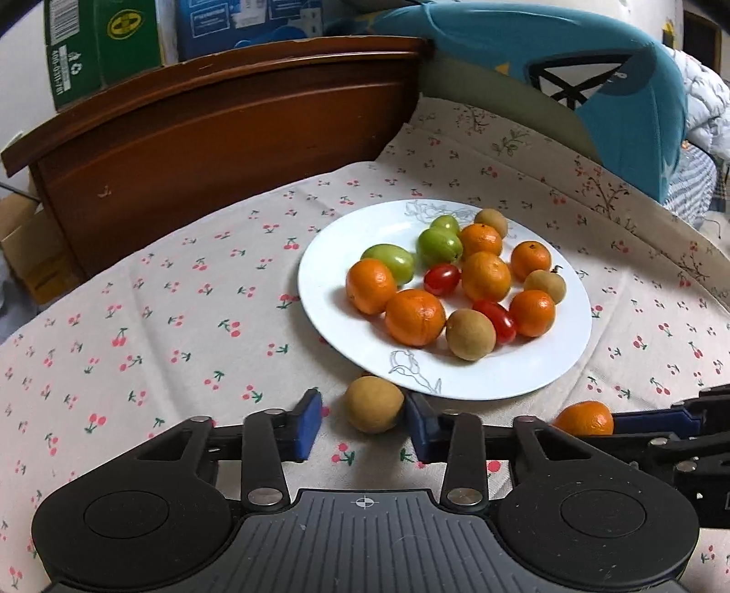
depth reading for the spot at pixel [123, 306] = 22.1 centimeters
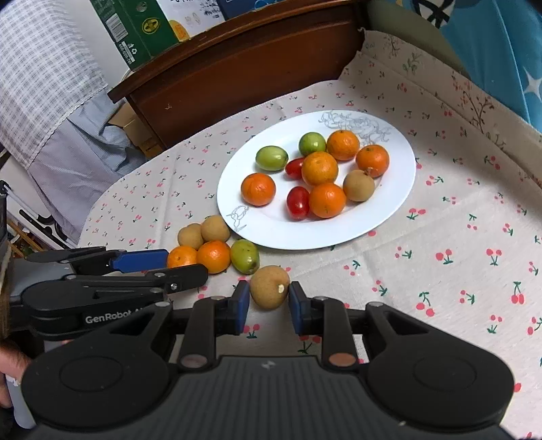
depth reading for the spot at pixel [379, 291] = 15.6 centimeters
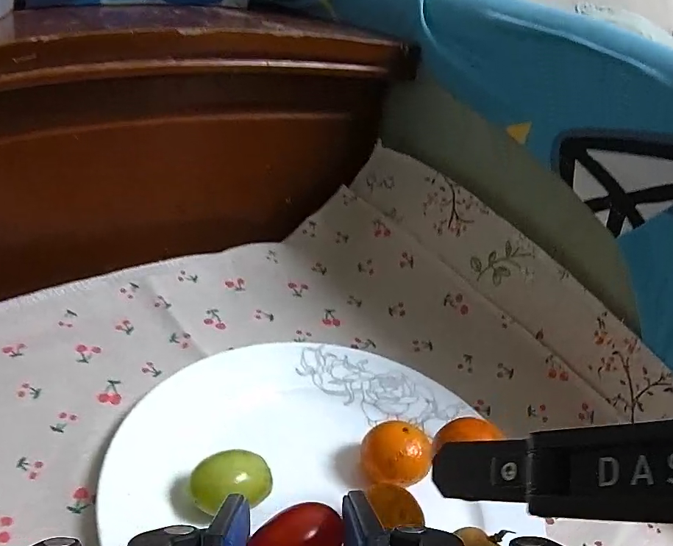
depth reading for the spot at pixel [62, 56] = 26.4 centimeters
